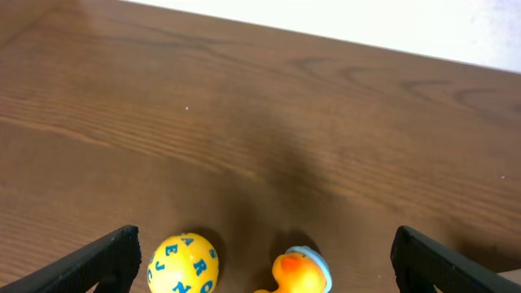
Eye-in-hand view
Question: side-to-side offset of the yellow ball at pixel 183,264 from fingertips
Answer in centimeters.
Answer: left by 6.9cm

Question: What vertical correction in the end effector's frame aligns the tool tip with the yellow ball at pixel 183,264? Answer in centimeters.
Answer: down by 12.2cm

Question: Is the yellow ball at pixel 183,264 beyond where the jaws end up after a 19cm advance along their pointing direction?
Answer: no

